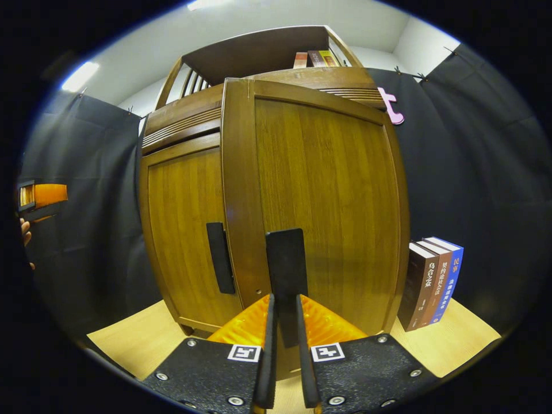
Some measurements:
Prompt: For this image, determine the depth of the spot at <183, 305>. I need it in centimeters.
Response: ~37.6 centimeters

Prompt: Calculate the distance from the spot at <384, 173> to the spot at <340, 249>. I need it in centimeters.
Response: ~15.7 centimeters

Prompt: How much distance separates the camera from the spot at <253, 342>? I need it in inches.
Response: ~3.1 inches

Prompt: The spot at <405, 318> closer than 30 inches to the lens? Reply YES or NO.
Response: YES

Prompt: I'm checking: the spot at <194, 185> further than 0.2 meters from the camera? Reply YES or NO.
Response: YES

